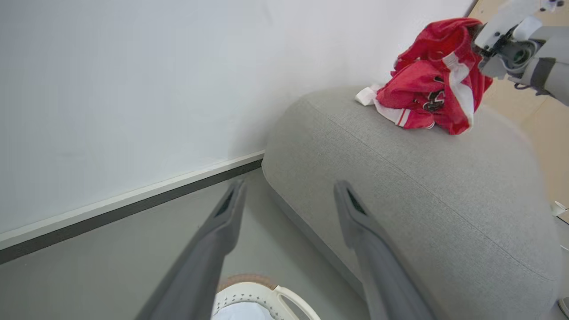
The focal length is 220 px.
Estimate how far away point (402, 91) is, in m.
0.391
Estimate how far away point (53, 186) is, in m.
0.355
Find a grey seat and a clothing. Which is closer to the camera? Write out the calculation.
Grey seat: at (449, 188), depth ≈ 33.0 cm
Clothing: at (437, 86), depth ≈ 36.9 cm
Compare the depths: 33.0 < 36.9
Closer: grey seat
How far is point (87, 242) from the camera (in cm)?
43.2
